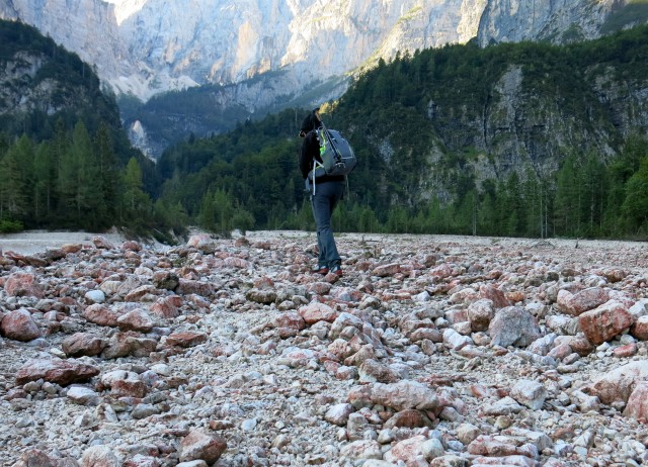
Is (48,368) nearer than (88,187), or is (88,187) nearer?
(48,368)

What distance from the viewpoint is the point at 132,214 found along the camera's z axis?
150ft

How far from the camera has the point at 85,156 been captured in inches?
1770

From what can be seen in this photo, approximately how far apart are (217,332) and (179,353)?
2.72 ft

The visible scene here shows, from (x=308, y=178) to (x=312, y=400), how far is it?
716 cm

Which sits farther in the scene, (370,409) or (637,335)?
(637,335)

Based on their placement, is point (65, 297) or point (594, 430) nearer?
point (594, 430)

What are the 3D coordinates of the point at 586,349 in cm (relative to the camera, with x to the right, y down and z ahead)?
(259, 114, 529)

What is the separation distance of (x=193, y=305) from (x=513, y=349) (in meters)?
4.49

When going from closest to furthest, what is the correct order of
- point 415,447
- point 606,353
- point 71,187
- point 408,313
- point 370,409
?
point 415,447
point 370,409
point 606,353
point 408,313
point 71,187

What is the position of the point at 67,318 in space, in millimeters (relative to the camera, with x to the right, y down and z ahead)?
(-3126, 1042, 6531)

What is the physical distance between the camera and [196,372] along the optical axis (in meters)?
5.07

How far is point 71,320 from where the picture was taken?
6.52m

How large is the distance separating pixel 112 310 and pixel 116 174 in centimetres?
4423

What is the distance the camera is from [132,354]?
558 centimetres

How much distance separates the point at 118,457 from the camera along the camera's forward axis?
10.4 ft

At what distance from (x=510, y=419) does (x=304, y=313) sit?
321cm

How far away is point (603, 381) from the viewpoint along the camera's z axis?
4250 mm

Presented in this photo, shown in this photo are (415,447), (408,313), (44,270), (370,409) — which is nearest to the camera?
(415,447)

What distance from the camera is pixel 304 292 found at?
810 cm

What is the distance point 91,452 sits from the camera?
124 inches

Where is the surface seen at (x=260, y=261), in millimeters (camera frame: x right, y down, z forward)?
(-1522, 670, 12898)

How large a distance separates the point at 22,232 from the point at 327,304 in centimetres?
3402
